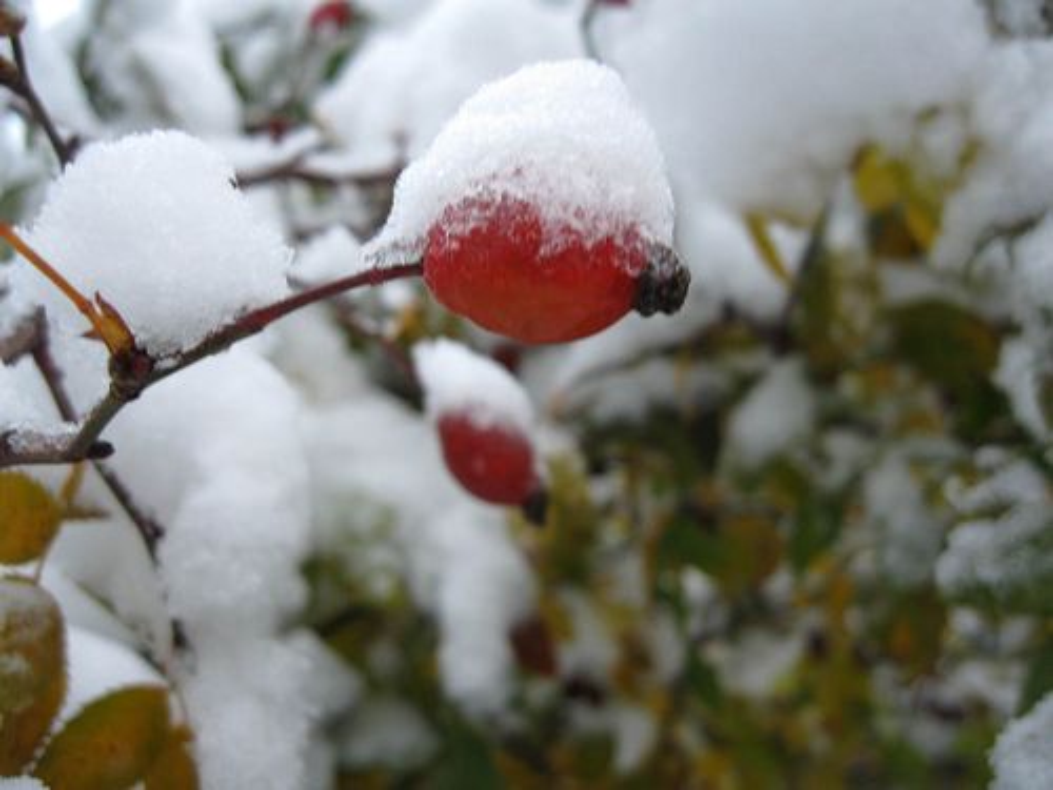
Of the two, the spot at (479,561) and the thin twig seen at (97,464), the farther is the spot at (479,561).
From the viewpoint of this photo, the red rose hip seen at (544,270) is 11.9 centimeters away.
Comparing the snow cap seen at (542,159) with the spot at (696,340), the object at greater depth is the spot at (696,340).
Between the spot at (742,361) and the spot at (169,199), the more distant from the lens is the spot at (742,361).
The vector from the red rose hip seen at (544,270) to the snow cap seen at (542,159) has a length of 0.8 centimeters.
